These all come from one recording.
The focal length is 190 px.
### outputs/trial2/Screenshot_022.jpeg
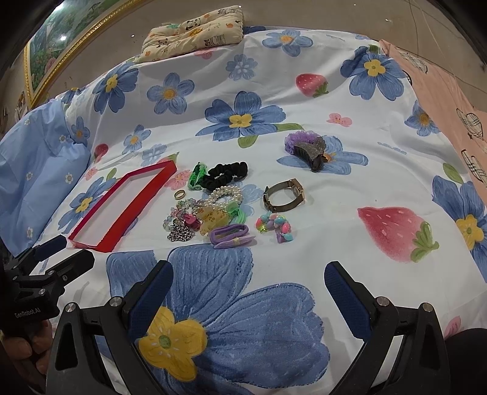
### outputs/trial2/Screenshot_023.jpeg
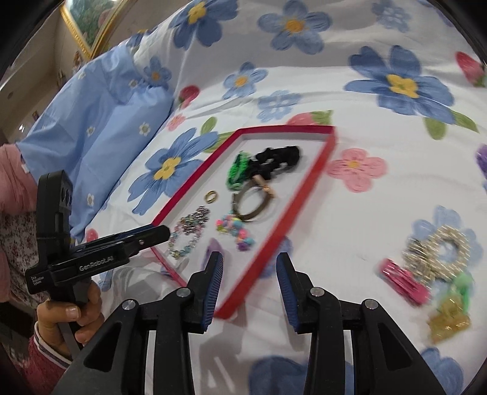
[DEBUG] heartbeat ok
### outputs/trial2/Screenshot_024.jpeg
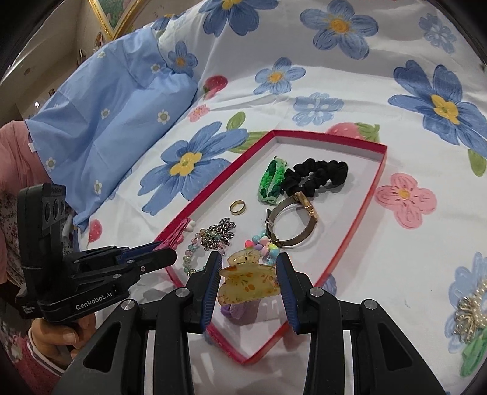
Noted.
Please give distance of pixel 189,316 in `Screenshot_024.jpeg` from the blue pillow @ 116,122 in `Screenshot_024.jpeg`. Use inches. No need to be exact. 28 in
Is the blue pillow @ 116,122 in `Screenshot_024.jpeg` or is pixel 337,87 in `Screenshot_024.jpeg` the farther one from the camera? The blue pillow @ 116,122 in `Screenshot_024.jpeg`
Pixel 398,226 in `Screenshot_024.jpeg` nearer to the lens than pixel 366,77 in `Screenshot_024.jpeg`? Yes
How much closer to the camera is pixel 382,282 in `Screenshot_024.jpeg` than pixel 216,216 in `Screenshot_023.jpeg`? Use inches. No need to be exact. 6 in
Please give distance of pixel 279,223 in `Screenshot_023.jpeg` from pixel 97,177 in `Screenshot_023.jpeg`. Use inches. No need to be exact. 25 in
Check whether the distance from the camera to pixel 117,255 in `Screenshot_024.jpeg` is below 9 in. Yes
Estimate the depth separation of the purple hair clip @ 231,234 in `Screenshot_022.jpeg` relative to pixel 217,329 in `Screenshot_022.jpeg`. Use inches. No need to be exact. 3 in
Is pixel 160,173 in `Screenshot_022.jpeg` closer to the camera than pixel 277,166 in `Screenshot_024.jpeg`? No
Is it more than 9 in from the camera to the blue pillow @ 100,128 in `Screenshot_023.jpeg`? Yes
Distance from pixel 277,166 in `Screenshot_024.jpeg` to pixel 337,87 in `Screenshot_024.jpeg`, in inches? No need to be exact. 10 in
